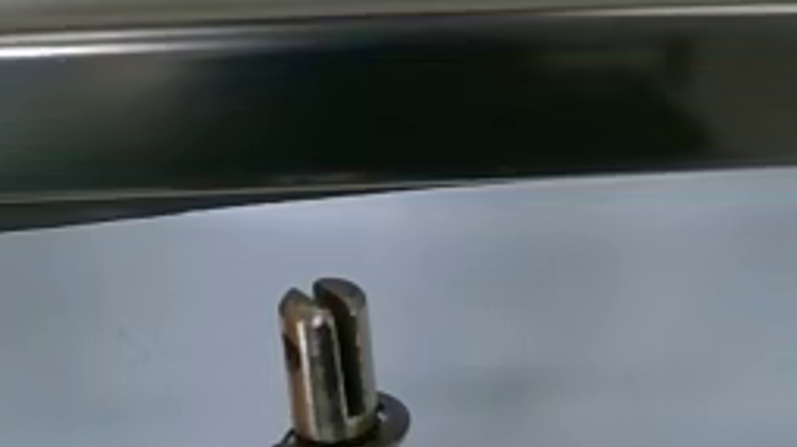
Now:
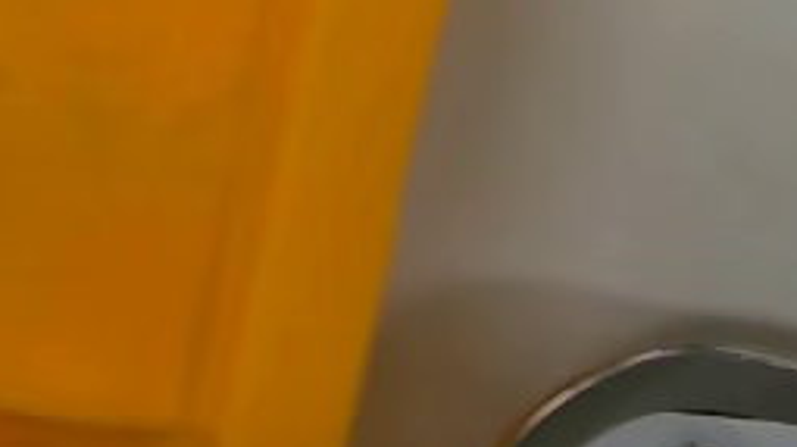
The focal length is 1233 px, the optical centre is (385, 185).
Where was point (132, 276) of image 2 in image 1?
out of view
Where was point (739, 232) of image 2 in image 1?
out of view
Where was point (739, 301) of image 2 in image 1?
out of view
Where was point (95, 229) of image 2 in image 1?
out of view
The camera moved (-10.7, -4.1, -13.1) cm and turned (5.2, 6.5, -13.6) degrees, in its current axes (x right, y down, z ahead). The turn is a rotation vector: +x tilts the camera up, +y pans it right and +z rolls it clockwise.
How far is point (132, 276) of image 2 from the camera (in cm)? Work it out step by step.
Same point in image 1: out of view, so can't triangulate
Depth by eye ≈ 22.6 cm
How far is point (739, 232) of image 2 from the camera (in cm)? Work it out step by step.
Same point in image 1: out of view, so can't triangulate
Depth by eye ≈ 23.4 cm
